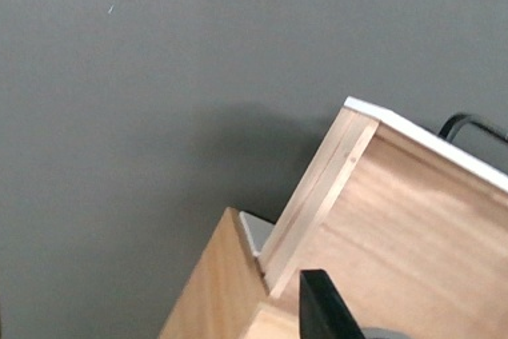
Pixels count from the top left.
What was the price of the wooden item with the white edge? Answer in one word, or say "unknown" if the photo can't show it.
Unknown
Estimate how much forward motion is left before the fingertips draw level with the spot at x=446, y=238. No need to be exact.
0.31 meters
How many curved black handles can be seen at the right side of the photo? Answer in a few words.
Just one
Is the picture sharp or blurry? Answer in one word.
Blurry
